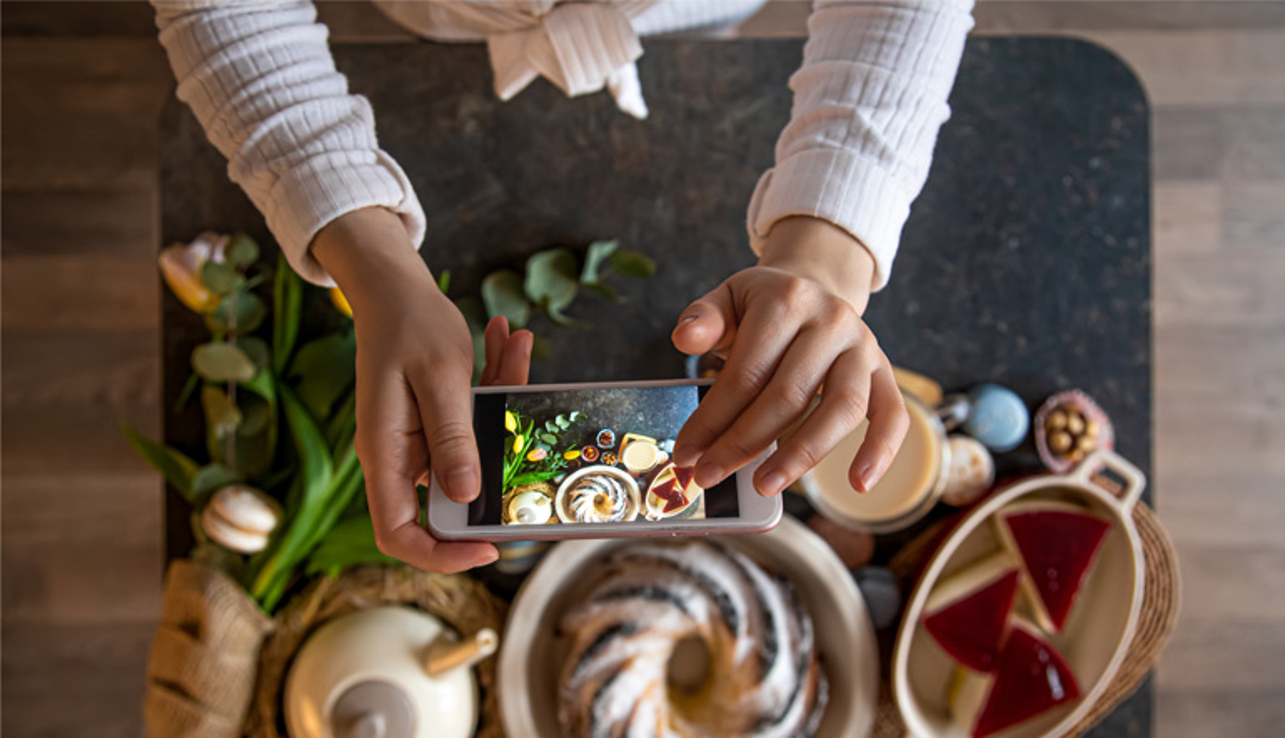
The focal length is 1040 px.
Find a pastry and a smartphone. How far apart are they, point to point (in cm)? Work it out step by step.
Pastry: pixel (1052, 553), depth ≈ 62.7 cm
Smartphone: pixel (593, 466), depth ≈ 41.5 cm
Difference in the image plane ≈ 27.5 cm
Depth difference = 62.7 - 41.5 = 21.2 cm
Distance = √(difference in the image plane² + depth difference²) = √(27.5² + 21.2²) = 34.7 cm
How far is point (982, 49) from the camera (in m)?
0.647
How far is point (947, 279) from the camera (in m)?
0.655
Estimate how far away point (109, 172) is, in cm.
87.6
